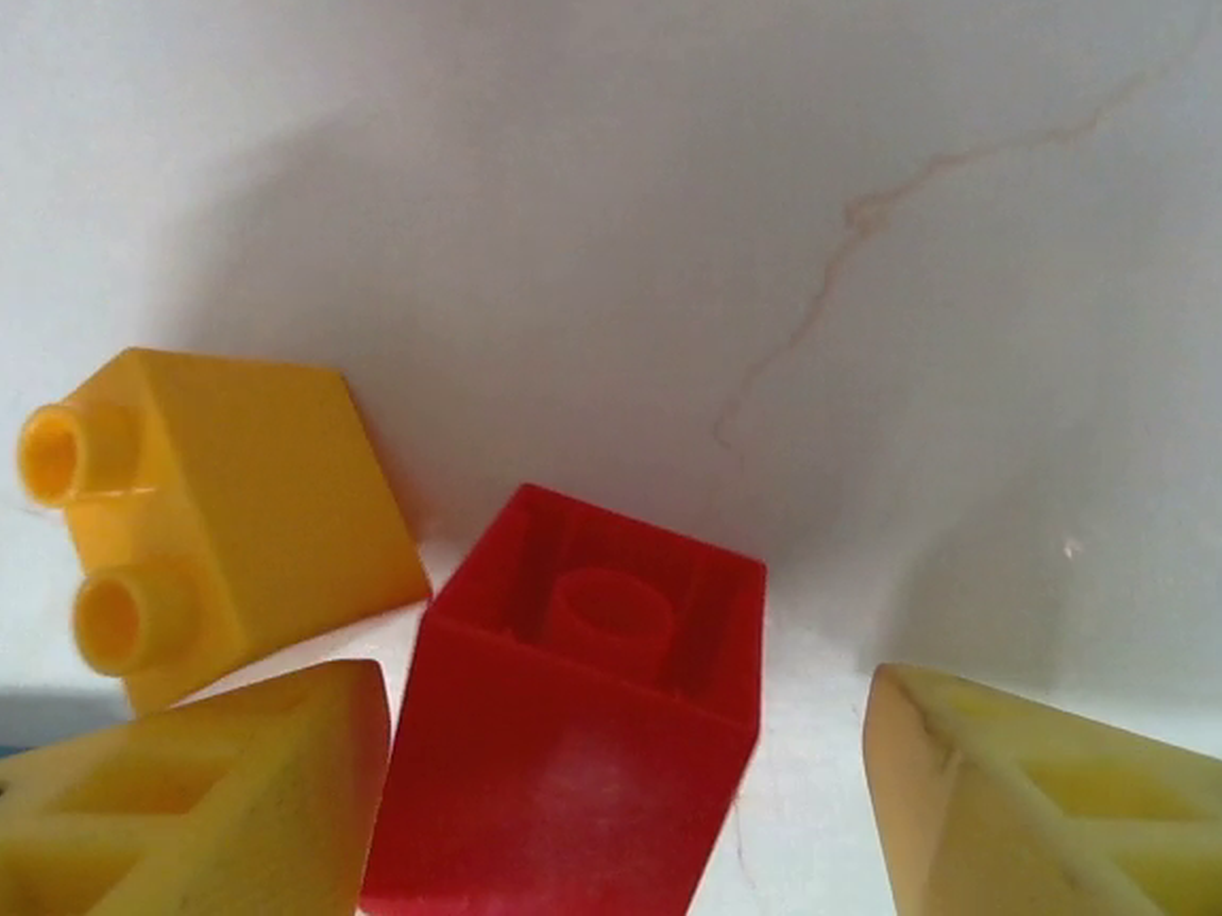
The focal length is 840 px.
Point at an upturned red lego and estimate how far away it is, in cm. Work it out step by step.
Position in the image: (579, 693)
Edges: (406, 690), (748, 762)
Apparent size = √((748 − 406)² + (762 − 690)²) = 349 px
Physical size ≈ 3.2 cm
Distance from the camera = focal length × physical size / apparent size = 840 × 3.2 / 349 = 7.7 cm
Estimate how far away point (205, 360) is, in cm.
8.8
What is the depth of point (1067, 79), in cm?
8.0
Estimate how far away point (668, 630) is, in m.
0.084
